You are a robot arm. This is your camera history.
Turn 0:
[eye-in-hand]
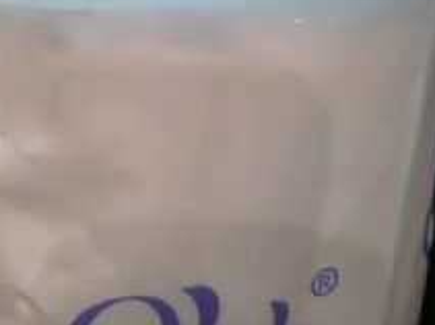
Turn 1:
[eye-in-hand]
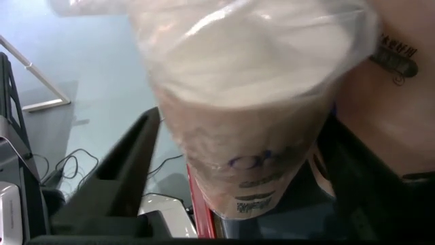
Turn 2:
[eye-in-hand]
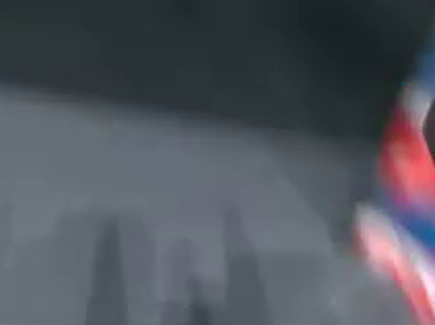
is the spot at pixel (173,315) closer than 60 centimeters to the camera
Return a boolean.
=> True
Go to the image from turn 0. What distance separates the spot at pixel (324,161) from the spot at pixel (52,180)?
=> 3.1 centimeters.
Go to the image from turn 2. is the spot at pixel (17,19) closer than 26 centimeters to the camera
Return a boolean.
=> False
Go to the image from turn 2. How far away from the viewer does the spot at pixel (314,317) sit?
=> 32.3 centimeters.
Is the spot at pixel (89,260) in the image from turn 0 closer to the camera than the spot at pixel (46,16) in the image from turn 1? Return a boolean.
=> True
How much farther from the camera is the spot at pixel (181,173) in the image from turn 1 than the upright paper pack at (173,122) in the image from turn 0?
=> 117.1 centimeters.
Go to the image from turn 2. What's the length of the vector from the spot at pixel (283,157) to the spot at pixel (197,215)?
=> 5.5 centimeters.
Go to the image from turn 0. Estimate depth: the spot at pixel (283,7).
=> 7.2 centimeters.
